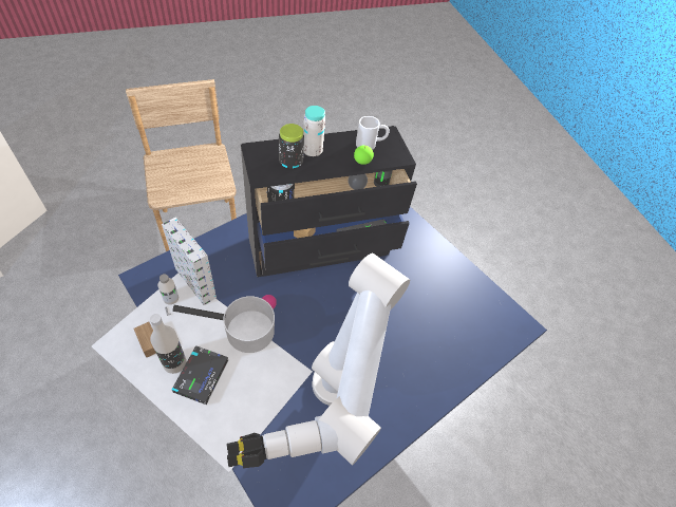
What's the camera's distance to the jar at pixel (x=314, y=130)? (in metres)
1.41
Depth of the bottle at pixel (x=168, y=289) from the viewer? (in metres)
1.60
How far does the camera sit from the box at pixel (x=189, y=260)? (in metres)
1.49
